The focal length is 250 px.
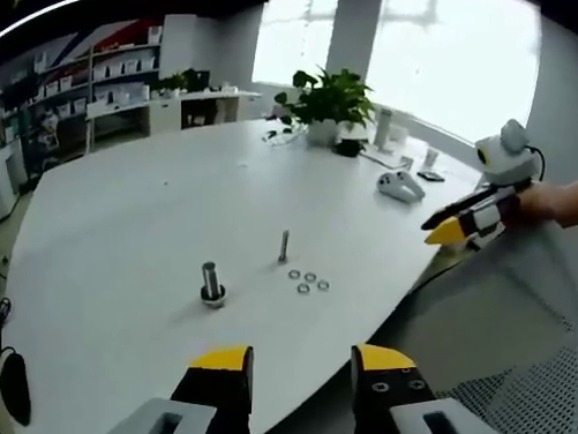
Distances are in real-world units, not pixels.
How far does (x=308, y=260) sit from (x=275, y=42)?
161.87 inches

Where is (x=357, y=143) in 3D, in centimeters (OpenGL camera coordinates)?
(28.2, 31.1, -96.7)

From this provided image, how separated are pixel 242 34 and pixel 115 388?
16.864 feet

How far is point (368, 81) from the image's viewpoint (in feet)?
7.895

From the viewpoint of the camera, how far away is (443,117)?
1953mm

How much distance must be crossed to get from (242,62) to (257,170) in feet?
14.020

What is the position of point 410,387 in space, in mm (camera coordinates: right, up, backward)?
(43, -59, -63)

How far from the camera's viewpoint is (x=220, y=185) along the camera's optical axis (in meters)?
0.625

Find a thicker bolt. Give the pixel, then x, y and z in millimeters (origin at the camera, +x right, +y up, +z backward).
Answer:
[214,284], at (-98, -86, -298)

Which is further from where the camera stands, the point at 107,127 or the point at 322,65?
the point at 107,127

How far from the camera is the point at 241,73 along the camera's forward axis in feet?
13.129

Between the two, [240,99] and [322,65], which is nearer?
[322,65]

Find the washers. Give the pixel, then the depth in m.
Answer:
(308, 283), 0.373 m

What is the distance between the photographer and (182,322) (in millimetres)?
284

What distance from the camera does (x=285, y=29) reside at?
303.8 cm

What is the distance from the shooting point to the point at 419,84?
2.011 meters

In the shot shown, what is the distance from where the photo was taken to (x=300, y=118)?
95.3 cm

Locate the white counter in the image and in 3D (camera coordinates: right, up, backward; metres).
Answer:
[134,222], at (-0.333, -0.004, -0.450)

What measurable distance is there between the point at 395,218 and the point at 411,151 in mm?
951

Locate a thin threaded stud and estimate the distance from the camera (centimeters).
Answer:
[283,246], 39.0 centimeters

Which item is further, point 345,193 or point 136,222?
point 345,193
